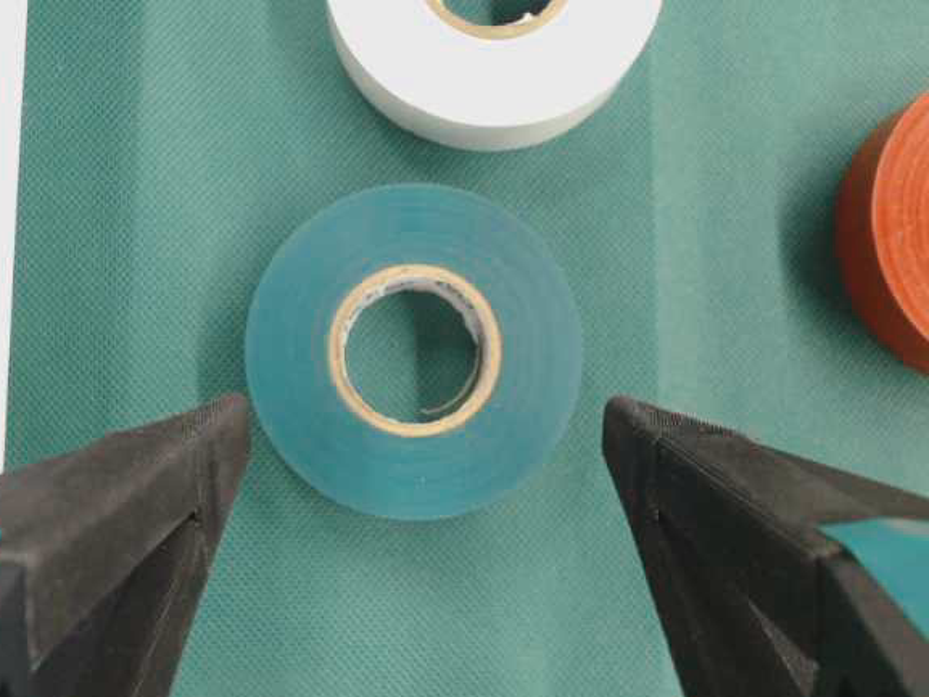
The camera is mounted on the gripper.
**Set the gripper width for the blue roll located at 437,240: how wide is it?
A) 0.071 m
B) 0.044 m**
A

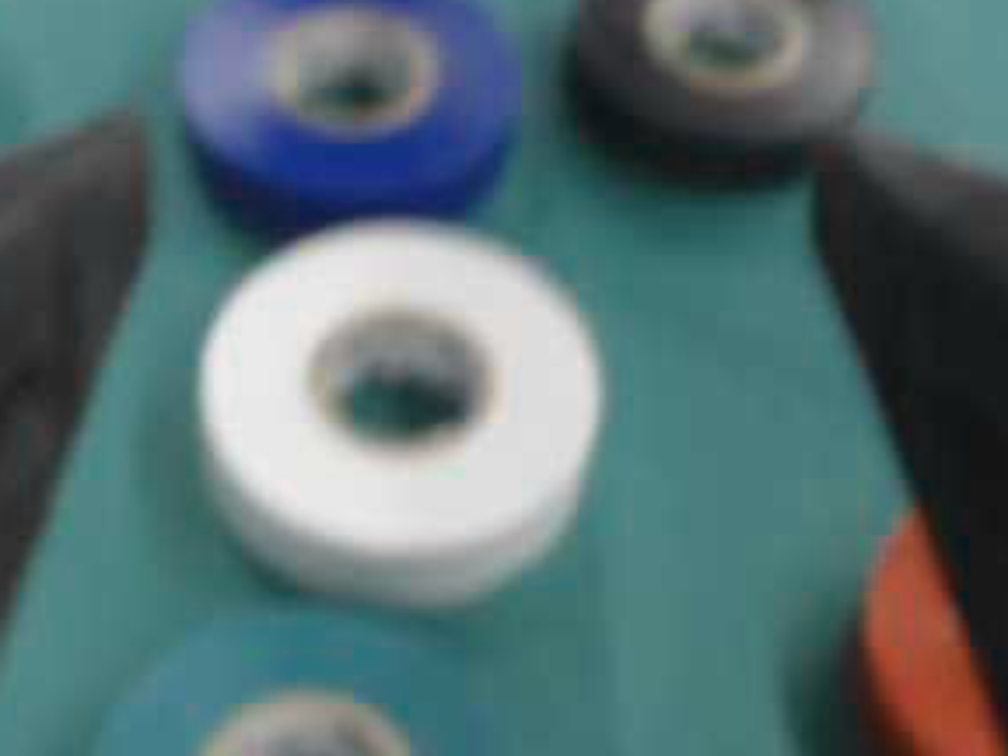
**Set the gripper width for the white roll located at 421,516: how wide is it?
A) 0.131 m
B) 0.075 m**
B

